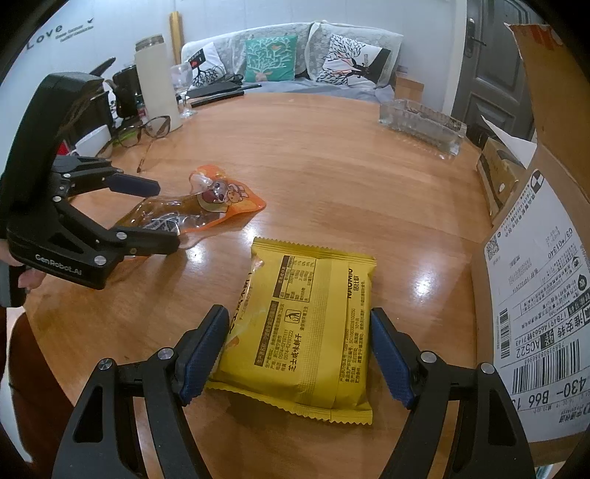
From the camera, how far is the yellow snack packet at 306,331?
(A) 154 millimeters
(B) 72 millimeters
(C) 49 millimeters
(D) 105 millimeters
D
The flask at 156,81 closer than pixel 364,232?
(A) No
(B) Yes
A
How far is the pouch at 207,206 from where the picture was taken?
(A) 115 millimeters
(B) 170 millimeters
B
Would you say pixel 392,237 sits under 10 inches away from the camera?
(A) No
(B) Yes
B
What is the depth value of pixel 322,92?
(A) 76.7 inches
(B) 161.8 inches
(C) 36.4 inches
C
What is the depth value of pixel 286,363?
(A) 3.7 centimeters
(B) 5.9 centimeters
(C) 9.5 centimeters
C
